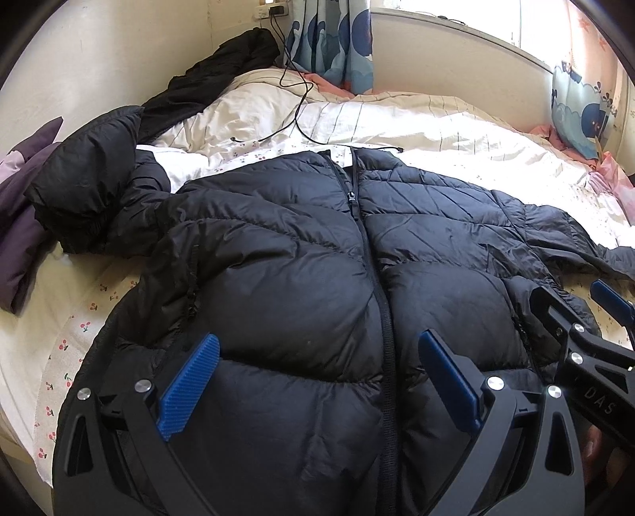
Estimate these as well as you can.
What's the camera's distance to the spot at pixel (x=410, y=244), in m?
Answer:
0.231 m
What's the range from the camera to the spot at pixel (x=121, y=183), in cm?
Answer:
18.5 cm
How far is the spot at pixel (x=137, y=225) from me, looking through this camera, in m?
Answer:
0.188 m
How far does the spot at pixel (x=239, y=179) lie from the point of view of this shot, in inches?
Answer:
12.0 in
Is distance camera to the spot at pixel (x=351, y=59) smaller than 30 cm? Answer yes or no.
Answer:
no
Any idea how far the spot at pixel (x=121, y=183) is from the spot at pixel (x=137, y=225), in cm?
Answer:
5.8 cm
